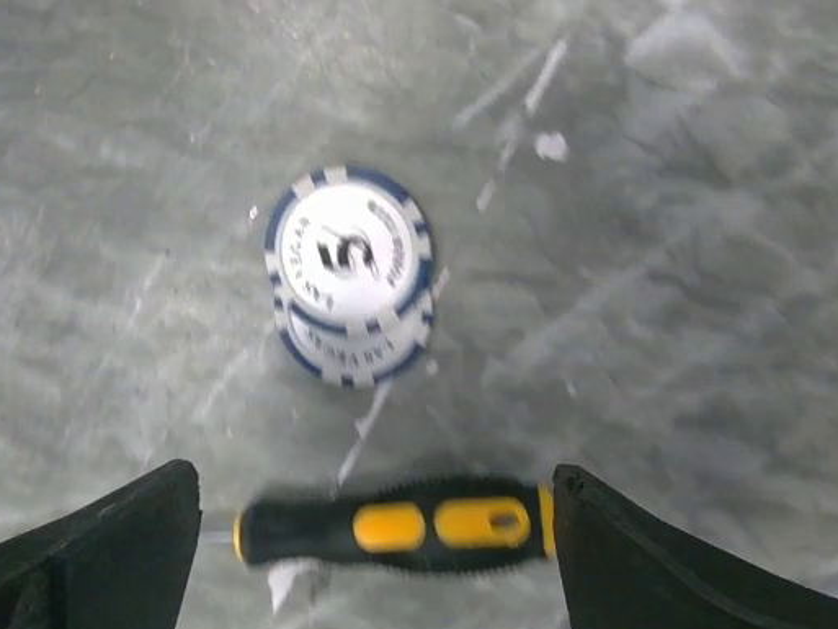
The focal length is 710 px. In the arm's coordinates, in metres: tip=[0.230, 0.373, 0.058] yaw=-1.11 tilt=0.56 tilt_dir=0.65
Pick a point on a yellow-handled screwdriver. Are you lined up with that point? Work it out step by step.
Yellow-handled screwdriver: pixel (397, 525)
Where the gripper would land: (397, 408)
Offset right in the picture ≈ 0.003 m
Offset up in the picture ≈ -0.024 m
Picture right, in the arm's axes = (cos(yaw), sin(yaw)) = (cos(-1.11), sin(-1.11)) = (0.445, -0.896)
Picture up, in the arm's axes = (-sin(yaw), cos(yaw)) = (0.896, 0.445)
Move = offset right · picture right + offset up · picture up = 0.003 · (0.445, -0.896) + (-0.024) · (0.896, 0.445) = (-0.020, -0.013) m
New position = tip + move = (0.230, 0.373) + (-0.020, -0.013) = (0.210, 0.360) m
Distance to move = √((-0.020)² + (-0.013)²) = 0.024 m
Lined up (within 0.02 m)? 0.024 ≥ 0.02, so no
